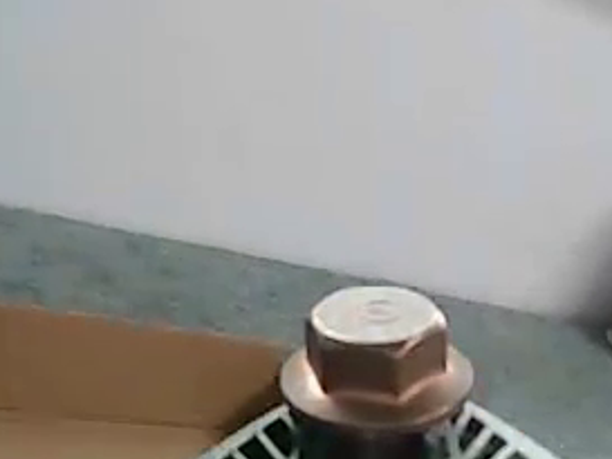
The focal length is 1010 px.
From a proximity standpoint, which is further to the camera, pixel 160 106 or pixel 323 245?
pixel 323 245

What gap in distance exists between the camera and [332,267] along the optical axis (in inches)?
24.37

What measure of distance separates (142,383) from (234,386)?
40 millimetres

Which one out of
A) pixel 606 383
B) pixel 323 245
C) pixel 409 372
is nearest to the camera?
pixel 409 372

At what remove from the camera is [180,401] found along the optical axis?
424mm

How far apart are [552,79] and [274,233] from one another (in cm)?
19.0

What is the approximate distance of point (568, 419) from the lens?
1.945 ft

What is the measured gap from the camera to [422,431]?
0.365 ft

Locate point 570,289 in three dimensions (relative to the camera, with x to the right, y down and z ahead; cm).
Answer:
(18.7, 4.3, 70.2)

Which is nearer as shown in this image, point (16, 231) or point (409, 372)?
point (409, 372)

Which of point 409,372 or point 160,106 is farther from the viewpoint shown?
point 160,106

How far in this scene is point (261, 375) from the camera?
43.4 cm

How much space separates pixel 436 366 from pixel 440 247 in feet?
1.734

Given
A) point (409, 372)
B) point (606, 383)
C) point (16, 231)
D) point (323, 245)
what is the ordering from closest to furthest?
point (409, 372), point (16, 231), point (323, 245), point (606, 383)

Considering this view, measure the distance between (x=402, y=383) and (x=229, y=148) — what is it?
0.447 meters

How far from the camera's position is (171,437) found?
420 millimetres

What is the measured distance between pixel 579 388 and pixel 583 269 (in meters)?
0.098

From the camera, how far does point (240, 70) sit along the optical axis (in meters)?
0.531

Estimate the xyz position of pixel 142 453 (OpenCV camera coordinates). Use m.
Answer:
(-0.065, 0.089, 0.405)

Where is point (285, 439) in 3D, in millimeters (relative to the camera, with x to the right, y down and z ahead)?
(-2, 25, 120)

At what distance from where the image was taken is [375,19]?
0.540 meters

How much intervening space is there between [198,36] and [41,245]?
129 mm

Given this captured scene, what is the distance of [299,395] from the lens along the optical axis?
0.117 m
